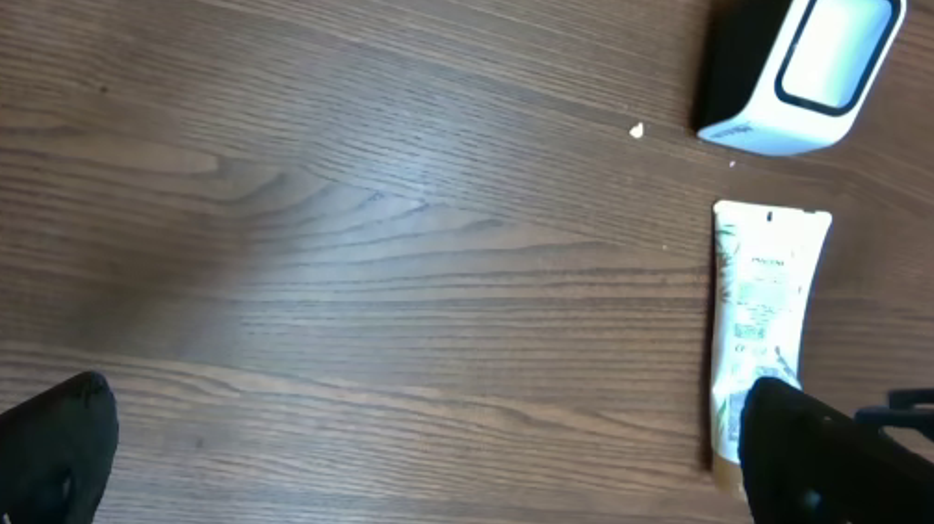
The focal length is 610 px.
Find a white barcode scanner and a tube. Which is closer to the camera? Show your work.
White barcode scanner: pixel (808, 28), depth ≈ 38.1 cm
Tube: pixel (771, 238), depth ≈ 46.8 cm
Compare the depths: 38.1 < 46.8
Answer: white barcode scanner
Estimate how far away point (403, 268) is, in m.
0.392
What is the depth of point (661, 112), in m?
0.444
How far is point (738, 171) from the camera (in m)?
0.465
